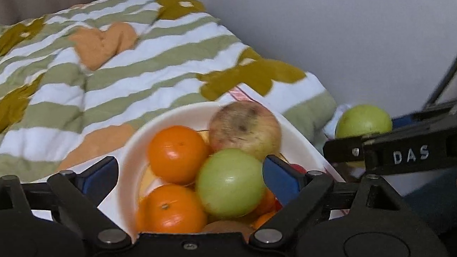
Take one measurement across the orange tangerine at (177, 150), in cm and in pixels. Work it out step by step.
Physical size ≈ 5.4 cm
Edges: (161, 179), (190, 128)
Size in the image = √((190 - 161)² + (179 - 128)²) = 59 px
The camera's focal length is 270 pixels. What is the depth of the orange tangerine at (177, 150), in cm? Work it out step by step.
Depth = focal length · physical size / size in the image = 270 · 5.4 / 59 = 24.7 cm
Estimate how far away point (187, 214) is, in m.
0.186
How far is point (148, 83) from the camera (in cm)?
65.8
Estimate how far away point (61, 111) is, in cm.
54.0
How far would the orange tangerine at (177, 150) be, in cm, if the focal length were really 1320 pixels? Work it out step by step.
Depth = focal length · physical size / size in the image = 1320 · 5.4 / 59 = 120.8 cm
